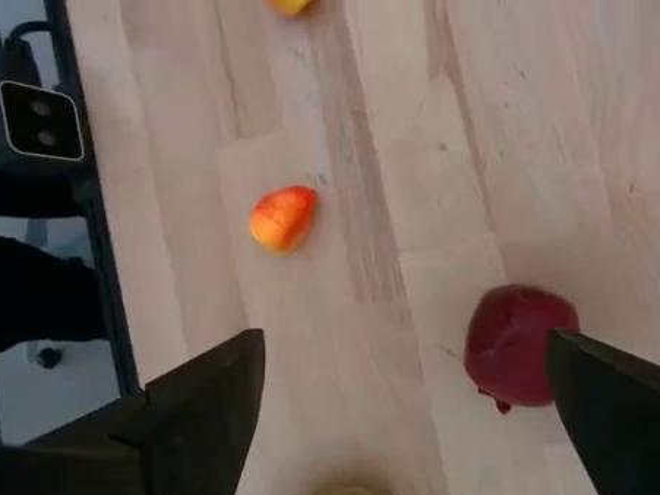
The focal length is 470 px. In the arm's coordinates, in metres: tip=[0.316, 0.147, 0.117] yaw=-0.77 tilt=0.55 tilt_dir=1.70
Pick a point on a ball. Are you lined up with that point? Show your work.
Ball: pixel (520, 346)
Going straight down, the gripper lands at: (477, 308)
Offset right in the image ≈ 0.017 m
Offset up in the image ≈ -0.012 m
Image right, in the arm's axes = (cos(yaw), sin(yaw)) = (cos(-0.77), sin(-0.77)) = (0.718, -0.696)
Image up, in the arm's axes = (-sin(yaw), cos(yaw)) = (0.696, 0.718)
Move = offset right * image right + offset up * image up = 0.017 * (0.718, -0.696) + (-0.012) * (0.696, 0.718) = (0.004, -0.020) m
Goal = tip + move = (0.316, 0.147) + (0.004, -0.020) = (0.320, 0.127) m
Distance to move = sqrt(0.004^2 + (-0.020)^2) = 0.02040 m
Lined up (within 0.02 m)? 0.02040 >= 0.02, so no
